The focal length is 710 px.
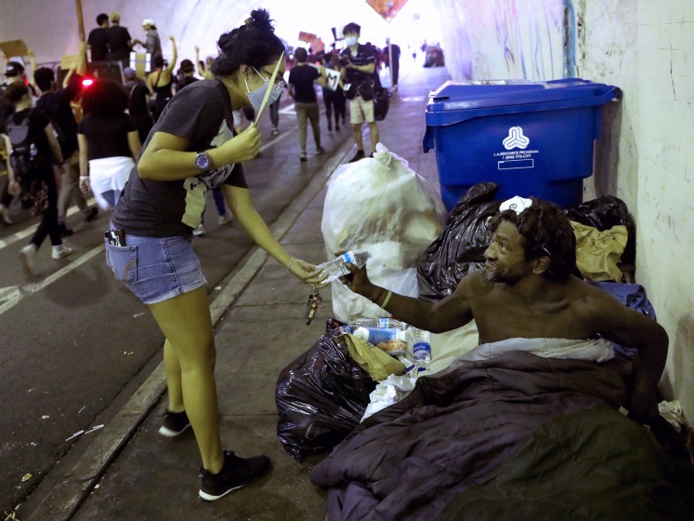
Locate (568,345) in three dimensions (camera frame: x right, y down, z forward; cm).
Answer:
(75, 29, 240)

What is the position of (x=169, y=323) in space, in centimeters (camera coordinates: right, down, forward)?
(-69, 24, 274)

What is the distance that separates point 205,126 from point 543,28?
15.9ft

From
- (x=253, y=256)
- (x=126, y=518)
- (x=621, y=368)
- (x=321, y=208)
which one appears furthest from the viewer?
(x=321, y=208)

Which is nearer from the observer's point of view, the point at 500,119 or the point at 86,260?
the point at 500,119

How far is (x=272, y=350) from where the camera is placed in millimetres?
4255

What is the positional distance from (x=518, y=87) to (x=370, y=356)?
207 cm

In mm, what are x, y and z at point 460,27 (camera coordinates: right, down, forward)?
(2925, -6011, 18312)

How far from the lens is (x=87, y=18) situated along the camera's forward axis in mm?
23061

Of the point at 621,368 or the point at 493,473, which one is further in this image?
the point at 621,368

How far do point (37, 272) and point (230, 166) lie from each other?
4365 mm

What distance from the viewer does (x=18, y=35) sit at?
1971 cm

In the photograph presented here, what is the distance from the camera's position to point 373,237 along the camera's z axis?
4249 mm

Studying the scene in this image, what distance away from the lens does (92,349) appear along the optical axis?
4.71 metres

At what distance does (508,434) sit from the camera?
2125mm

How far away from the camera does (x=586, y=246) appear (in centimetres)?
368

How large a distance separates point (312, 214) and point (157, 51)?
7.66 m

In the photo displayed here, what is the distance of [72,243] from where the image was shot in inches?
286

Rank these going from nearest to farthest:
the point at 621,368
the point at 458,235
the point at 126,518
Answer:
1. the point at 621,368
2. the point at 126,518
3. the point at 458,235

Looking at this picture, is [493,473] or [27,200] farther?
[27,200]

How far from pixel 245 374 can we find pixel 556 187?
2183mm

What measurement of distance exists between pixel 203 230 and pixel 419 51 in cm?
4585

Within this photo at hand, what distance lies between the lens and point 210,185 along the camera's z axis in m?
2.79
